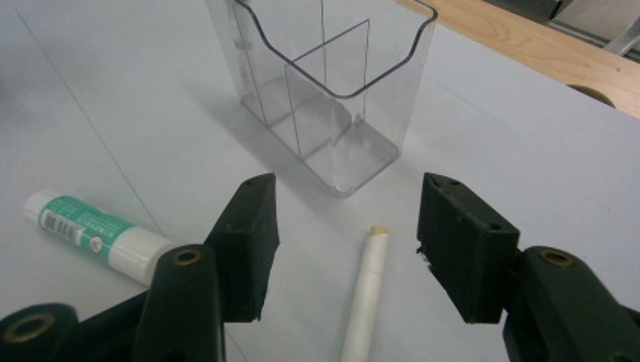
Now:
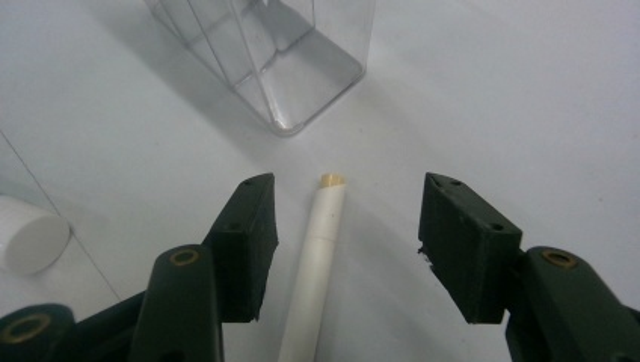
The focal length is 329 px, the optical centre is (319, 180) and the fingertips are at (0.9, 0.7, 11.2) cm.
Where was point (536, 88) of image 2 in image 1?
[531, 171]
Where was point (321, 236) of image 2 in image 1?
[371, 271]
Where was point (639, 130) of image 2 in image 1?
[611, 206]
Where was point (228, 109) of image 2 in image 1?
[298, 175]
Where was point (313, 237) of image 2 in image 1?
[365, 272]
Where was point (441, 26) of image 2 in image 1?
[458, 123]
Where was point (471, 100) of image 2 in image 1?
[482, 177]
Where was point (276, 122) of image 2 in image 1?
[334, 186]
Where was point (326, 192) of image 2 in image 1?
[374, 238]
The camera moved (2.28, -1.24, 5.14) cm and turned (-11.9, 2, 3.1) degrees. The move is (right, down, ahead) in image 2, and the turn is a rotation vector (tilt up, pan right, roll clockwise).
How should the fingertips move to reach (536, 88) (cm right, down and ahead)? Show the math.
Match in image 1: (531, 171)
Lens distortion: small
Without the rotation = (531, 171) rotated by (11.9, -2, -3.1) degrees = (519, 91)
Shift in x = 519 - 536 = -17 px
Pixels from centre = 519 - 319 = 200 px
Depth = (focal length * move right - pixels from centre * move ahead) / shift = (329 * 2.28 - 200 * 5.14) / (-17) = (750.12 - 1028) / (-17) = -277.88 / (-17) = 16.3 cm
Right of the camera = (x - centre x) * depth / focal length = (536 - 319) * 16.3 / 329 = 10.8 cm
Down from the camera = (y - centre y) * depth / focal length = (88 - 180) * 16.3 / 329 = -4.6 cm
From the fingertips = (right, down, depth) - fingertips = (10.8, -4.6, 16.3) - (0.9, 0.7, 11.2) = (9.9, -5.3, 5.1) cm
Between the fingers? no
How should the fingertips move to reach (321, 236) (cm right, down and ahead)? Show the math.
Match in image 1: (371, 271)
Lens distortion: small
Without the rotation = (371, 271) rotated by (11.9, -2, -3.1) degrees = (361, 198)
Shift in x = 361 - 321 = 40 px
Pixels from centre = 361 - 319 = 42 px
Depth = (focal length * move right - pixels from centre * move ahead) / shift = (329 * 2.28 - 42 * 5.14) / 40 = (750.12 - 215.88) / 40 = 534.24 / 40 = 13.4 cm
Right of the camera = (x - centre x) * depth / focal length = (321 - 319) * 13.4 / 329 = 0.1 cm
Down from the camera = (y - centre y) * depth / focal length = (236 - 180) * 13.4 / 329 = 2.3 cm
From the fingertips = (right, down, depth) - fingertips = (0.1, 2.3, 13.4) - (0.9, 0.7, 11.2) = (-0.8, 1.6, 2.2) cm
Between the fingers? no
